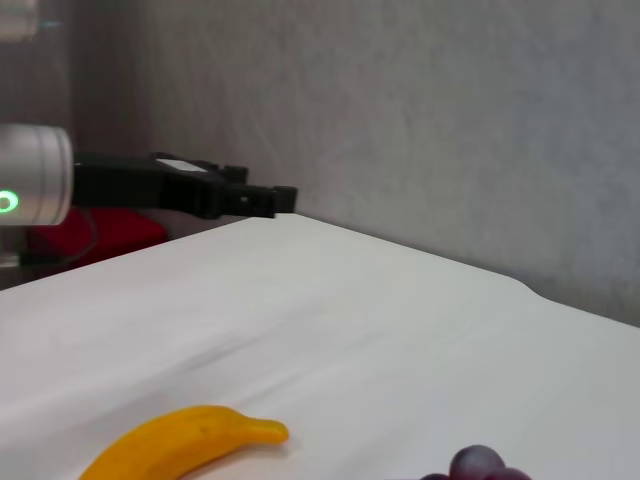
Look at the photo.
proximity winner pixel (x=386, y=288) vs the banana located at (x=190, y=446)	banana located at (x=190, y=446)
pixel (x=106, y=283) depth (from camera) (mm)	653
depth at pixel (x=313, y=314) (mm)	570
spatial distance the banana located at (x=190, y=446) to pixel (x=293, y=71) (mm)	563
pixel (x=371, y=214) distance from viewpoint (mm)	772
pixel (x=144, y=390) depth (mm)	463
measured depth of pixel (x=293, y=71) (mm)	805
